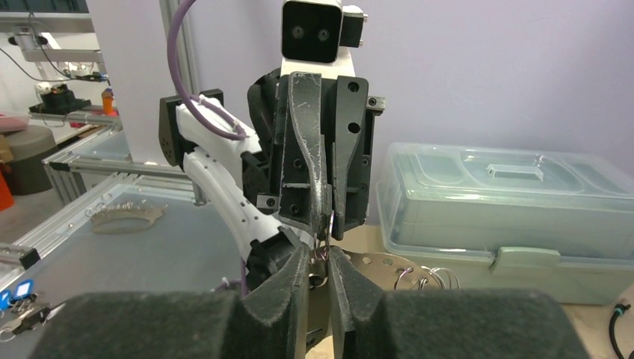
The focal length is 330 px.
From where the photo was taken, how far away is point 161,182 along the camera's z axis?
2.788 feet

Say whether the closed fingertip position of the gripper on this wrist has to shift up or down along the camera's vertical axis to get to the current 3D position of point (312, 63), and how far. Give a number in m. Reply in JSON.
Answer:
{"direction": "up", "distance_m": 0.114}

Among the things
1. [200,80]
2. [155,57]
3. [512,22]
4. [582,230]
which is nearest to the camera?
[582,230]

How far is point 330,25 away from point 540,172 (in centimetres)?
48.0

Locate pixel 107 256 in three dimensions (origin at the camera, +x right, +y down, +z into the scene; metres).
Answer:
(-0.409, 0.138, 0.610)

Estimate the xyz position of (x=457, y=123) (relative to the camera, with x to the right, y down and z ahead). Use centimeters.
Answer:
(26.0, -11.6, 62.5)

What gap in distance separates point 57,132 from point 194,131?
2363 millimetres

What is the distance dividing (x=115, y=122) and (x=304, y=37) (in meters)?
1.297

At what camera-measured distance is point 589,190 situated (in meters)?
0.490

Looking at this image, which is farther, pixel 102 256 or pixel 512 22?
pixel 102 256

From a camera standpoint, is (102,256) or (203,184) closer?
(203,184)

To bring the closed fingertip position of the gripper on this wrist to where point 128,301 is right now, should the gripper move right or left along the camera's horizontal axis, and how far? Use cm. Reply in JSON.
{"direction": "left", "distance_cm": 1.9}

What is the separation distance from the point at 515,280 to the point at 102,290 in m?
0.685

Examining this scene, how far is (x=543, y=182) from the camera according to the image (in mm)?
510

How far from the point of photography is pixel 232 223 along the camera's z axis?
47.2cm

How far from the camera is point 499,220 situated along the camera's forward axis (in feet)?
1.577

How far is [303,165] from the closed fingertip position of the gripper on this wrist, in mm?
76

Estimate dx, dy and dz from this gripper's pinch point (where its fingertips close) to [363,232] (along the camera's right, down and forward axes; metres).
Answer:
(0.092, 0.081, 0.570)

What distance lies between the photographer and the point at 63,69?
116.1cm

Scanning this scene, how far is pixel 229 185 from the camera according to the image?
1.587 feet

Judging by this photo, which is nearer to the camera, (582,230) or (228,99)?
(582,230)

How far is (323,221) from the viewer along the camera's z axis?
0.149 meters

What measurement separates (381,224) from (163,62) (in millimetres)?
649

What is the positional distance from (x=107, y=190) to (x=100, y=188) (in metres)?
0.022

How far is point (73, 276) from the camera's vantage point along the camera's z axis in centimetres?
56.6

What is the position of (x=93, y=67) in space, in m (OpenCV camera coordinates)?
(-0.847, -0.429, 1.185)

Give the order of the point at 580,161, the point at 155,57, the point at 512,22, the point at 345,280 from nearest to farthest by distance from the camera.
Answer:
the point at 345,280, the point at 512,22, the point at 580,161, the point at 155,57
